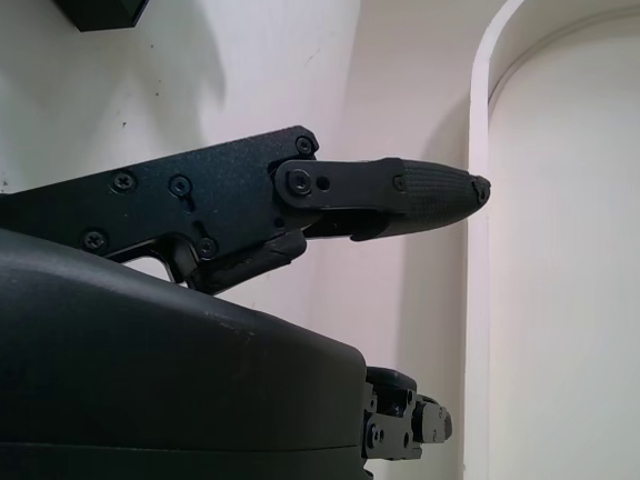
The image puts the spot at pixel (x=617, y=38) at a depth of 98.9 centimeters.
distance from the spot at pixel (x=149, y=42) to the spot at pixel (x=548, y=337) is roughly 75.0 centimeters
Relative to the camera, the spot at pixel (x=548, y=337) sits at a depth of 75.1 centimeters.
Looking through the camera, the spot at pixel (x=40, y=9) is about 23.0 centimeters away.
The difference in camera distance, the spot at pixel (x=386, y=32) minus the spot at pixel (x=149, y=42), is 96.1 centimeters.
The spot at pixel (x=381, y=263) and the spot at pixel (x=353, y=139) differ in depth, and the closer of them is the spot at pixel (x=381, y=263).
The Euclidean distance from the spot at pixel (x=617, y=38) to the spot at pixel (x=381, y=263) measures 76.2 centimeters.
